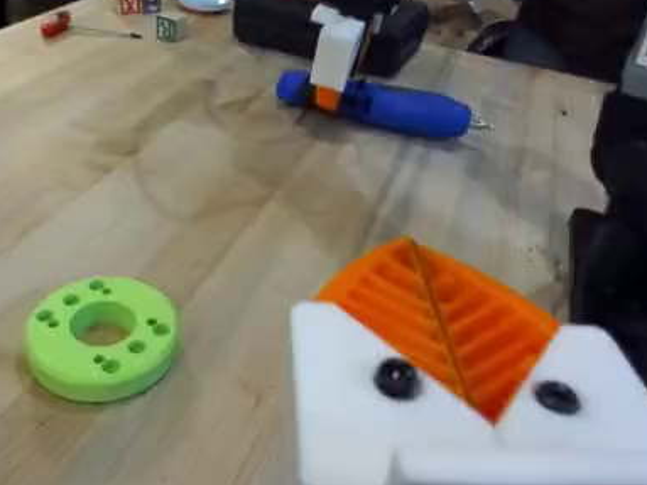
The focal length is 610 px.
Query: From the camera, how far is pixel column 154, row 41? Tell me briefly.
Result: Close to 0.791 meters.
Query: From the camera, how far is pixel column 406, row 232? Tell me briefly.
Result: Close to 0.519 meters.
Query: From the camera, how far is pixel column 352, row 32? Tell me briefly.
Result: Close to 0.556 meters.
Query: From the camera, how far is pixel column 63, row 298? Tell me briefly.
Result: Close to 0.365 meters.
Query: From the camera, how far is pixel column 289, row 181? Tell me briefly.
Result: Close to 0.556 meters.
